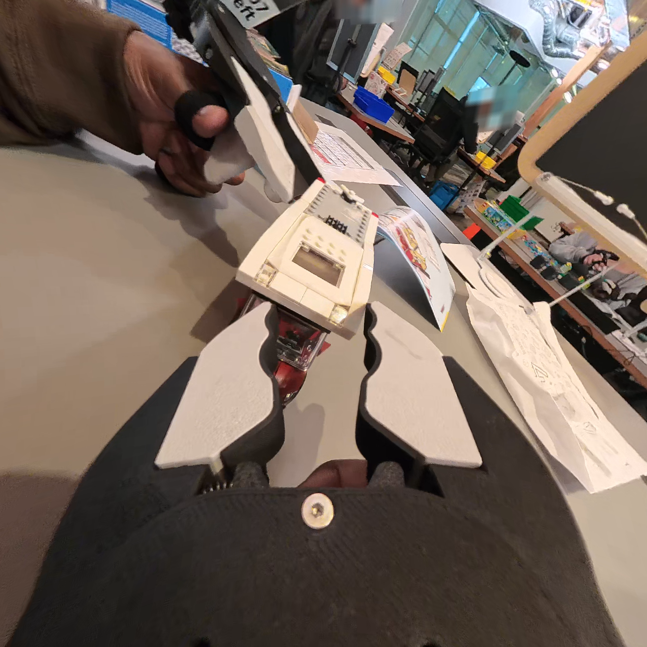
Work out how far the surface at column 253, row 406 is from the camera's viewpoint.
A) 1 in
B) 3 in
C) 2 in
B
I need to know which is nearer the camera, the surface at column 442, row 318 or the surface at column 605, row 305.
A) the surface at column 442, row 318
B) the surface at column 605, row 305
A
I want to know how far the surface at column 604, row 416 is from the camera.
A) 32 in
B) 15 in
B
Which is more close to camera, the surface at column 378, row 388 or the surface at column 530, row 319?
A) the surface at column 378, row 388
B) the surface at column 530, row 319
A
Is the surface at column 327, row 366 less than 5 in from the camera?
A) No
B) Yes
A
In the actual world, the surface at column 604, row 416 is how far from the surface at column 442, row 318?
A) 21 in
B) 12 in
B
